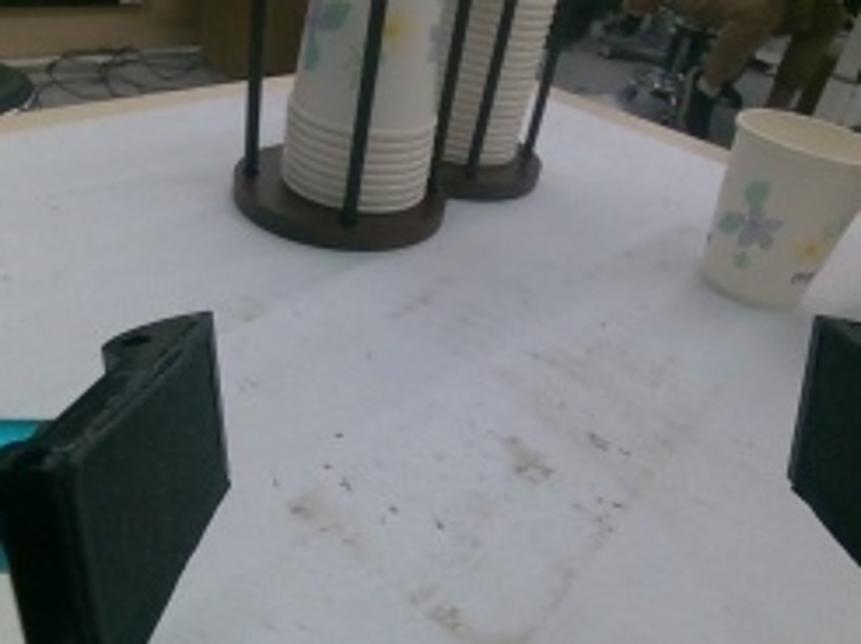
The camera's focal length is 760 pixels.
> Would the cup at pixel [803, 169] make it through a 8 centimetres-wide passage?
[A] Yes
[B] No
A
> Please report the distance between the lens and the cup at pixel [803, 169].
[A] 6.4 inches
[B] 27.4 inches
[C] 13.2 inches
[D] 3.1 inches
C
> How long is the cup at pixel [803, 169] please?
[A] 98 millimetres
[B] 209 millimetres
A
